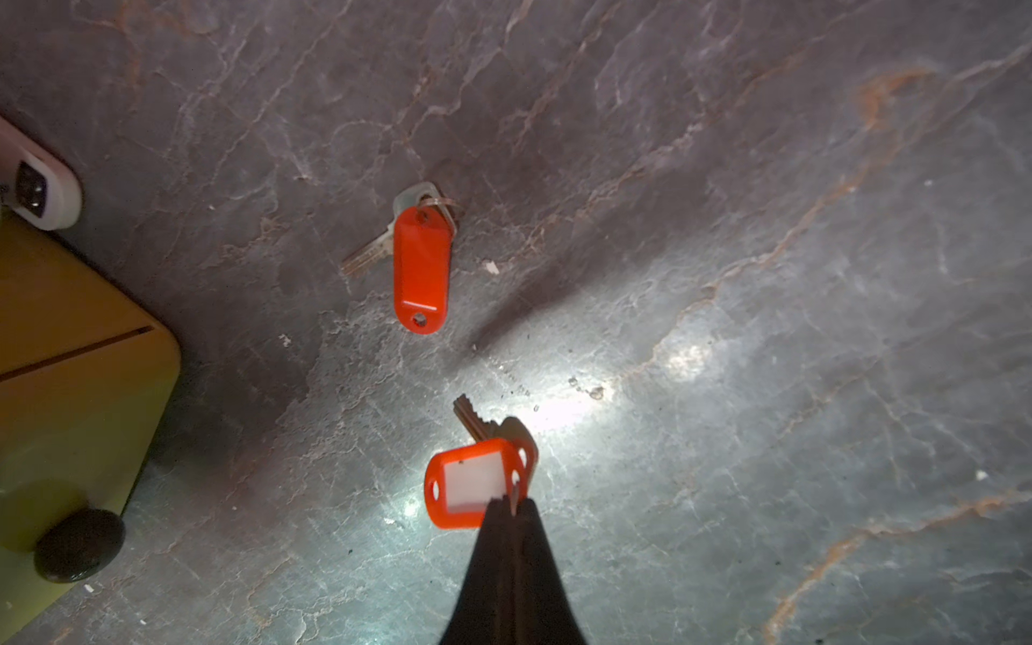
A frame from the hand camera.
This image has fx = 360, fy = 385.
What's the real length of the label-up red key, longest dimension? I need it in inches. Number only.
1.9
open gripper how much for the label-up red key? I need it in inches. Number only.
0.9
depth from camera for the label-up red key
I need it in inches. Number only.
5.3
